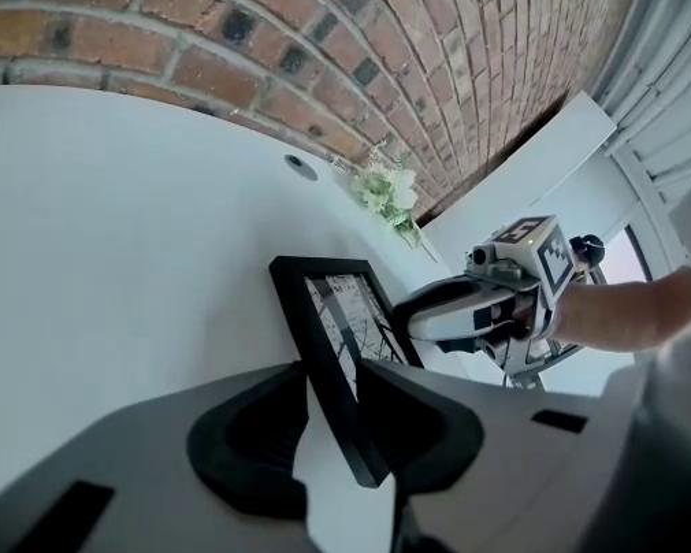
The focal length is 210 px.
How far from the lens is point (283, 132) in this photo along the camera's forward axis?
0.887ft

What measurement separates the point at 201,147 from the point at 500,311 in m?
0.321

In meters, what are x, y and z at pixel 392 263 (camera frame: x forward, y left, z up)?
(0.310, -0.070, 0.019)

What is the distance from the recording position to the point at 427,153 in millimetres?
554

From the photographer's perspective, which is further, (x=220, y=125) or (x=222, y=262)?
(x=220, y=125)

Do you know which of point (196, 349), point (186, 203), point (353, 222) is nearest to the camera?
point (196, 349)

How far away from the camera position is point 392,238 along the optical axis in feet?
1.231

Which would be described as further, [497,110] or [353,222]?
[497,110]

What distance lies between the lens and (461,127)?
1.654 feet

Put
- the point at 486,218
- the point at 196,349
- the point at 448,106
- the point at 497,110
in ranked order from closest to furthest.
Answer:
the point at 196,349 → the point at 448,106 → the point at 497,110 → the point at 486,218

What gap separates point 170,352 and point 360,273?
0.164 metres

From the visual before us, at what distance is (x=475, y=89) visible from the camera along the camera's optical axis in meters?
0.367

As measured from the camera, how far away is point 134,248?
0.078 metres

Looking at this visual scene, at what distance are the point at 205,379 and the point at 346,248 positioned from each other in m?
0.191

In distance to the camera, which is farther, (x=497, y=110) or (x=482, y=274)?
(x=497, y=110)

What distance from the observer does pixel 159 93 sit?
0.123m

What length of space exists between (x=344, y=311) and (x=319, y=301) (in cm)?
2.4

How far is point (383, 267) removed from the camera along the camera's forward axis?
11.13 inches

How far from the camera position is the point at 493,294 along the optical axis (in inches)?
6.69

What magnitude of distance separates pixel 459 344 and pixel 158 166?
0.326 meters

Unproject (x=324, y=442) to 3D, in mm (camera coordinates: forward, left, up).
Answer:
(104, 10, -97)

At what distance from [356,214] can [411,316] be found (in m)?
0.193

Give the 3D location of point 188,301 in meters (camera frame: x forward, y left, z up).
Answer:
(0.091, 0.081, -0.015)
